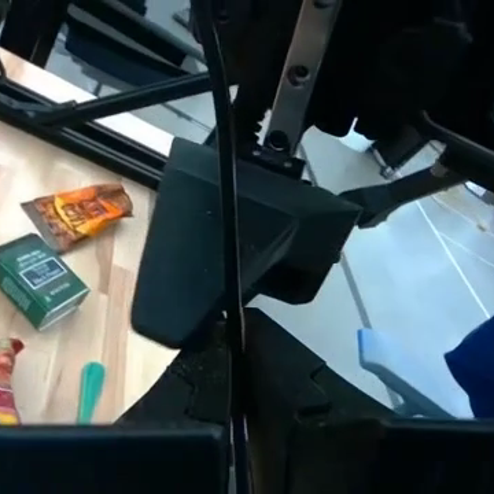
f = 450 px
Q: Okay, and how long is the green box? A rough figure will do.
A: 3 in
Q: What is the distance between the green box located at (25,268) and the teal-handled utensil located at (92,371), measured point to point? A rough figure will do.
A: 4 in
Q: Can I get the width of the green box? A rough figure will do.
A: 2 in
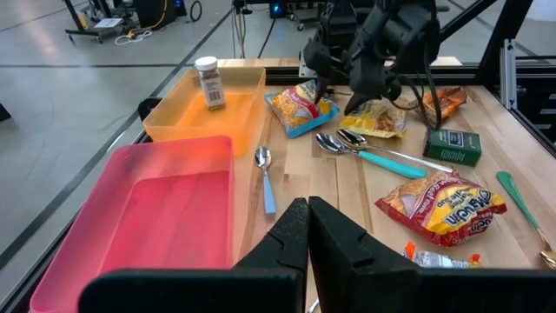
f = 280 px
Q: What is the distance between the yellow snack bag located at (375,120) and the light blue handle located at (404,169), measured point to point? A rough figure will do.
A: 5 in
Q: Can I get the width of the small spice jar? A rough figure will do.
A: 2 in
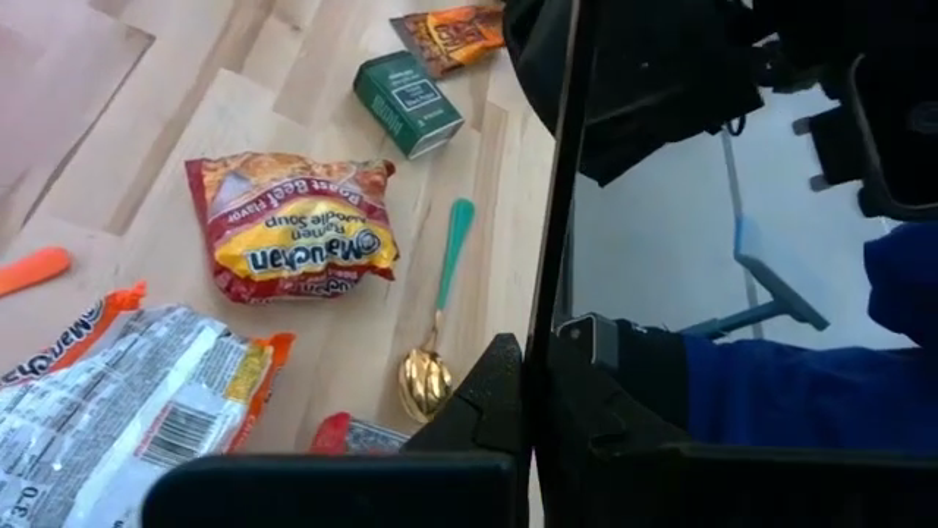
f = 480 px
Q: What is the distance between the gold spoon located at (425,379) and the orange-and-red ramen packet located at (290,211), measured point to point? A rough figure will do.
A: 6 in
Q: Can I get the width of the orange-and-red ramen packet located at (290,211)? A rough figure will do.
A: 4 in
